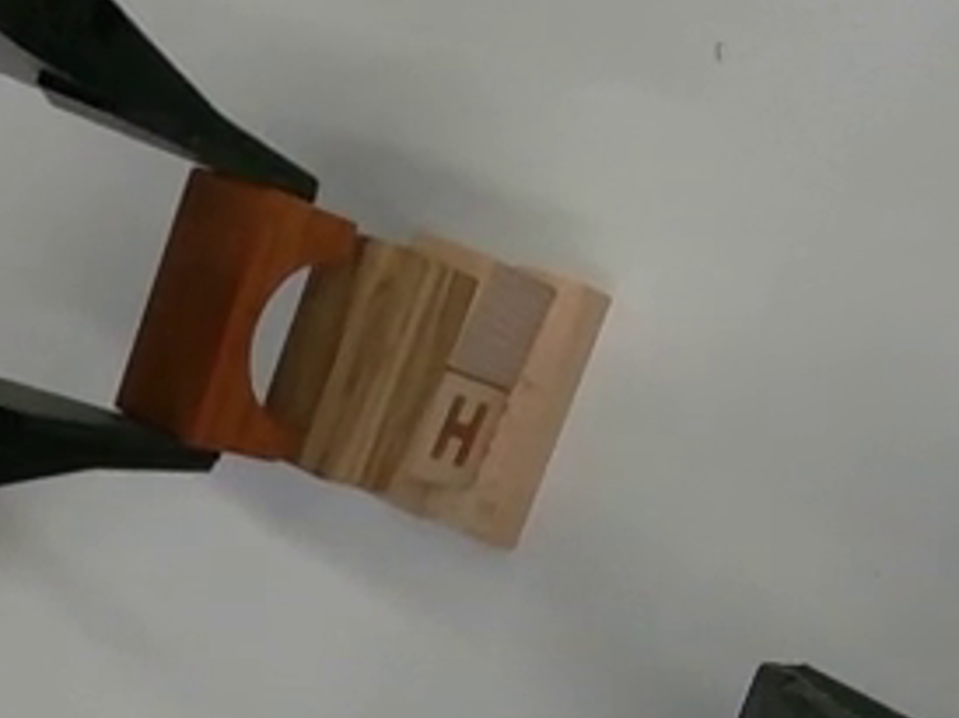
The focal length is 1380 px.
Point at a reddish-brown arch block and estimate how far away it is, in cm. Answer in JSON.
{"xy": [239, 243], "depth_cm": 30.6}
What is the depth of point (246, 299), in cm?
30.6
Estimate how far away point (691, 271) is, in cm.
36.0
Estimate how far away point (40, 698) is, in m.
0.51
